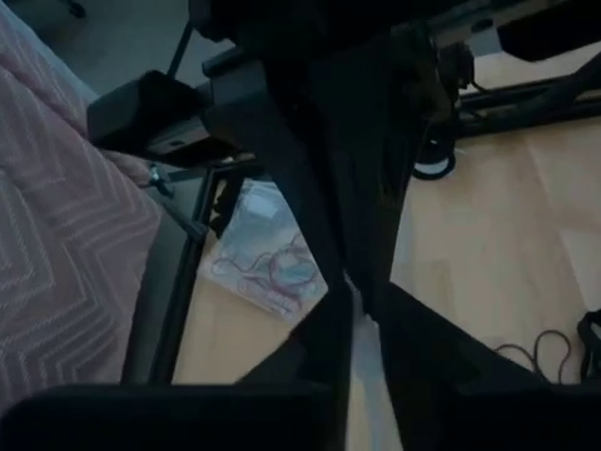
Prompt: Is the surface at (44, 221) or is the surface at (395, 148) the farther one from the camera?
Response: the surface at (44, 221)

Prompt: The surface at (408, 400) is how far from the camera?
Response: 8.3 centimeters

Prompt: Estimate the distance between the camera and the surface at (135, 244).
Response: 135.0 centimeters

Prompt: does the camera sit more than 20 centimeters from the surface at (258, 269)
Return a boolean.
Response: true

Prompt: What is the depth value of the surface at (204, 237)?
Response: 60.9 centimeters

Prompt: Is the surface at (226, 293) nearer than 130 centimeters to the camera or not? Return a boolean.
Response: true

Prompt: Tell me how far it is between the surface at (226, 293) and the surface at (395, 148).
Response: 45.8 centimeters

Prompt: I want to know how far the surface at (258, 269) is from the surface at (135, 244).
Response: 93.7 centimeters

